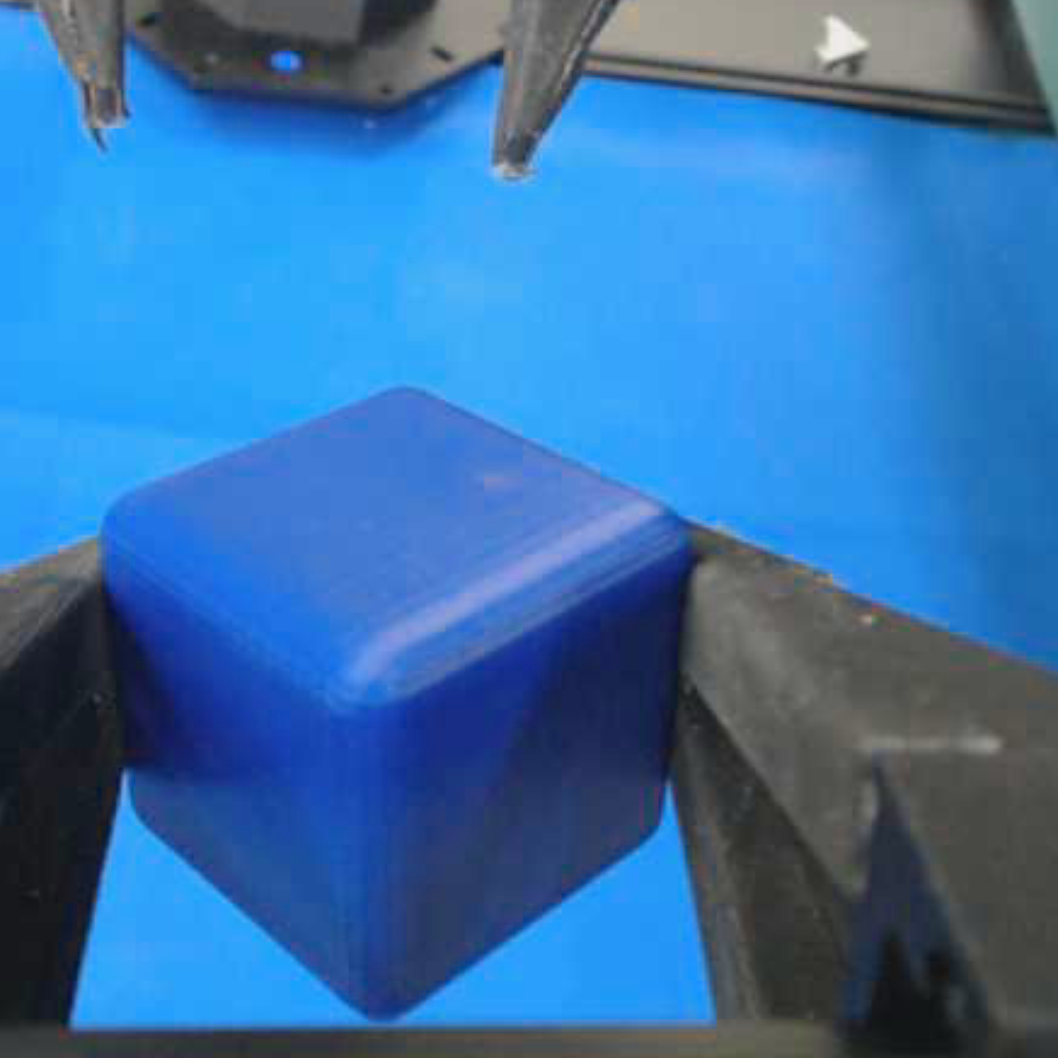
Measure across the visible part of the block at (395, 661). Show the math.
Real size ≈ 5.7 cm
Edges: (154, 832), (636, 491)
Size in pixels = √((636 - 154)² + (832 - 491)²) = 590 px
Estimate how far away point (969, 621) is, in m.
0.552
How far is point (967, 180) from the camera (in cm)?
70.3
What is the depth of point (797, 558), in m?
0.558
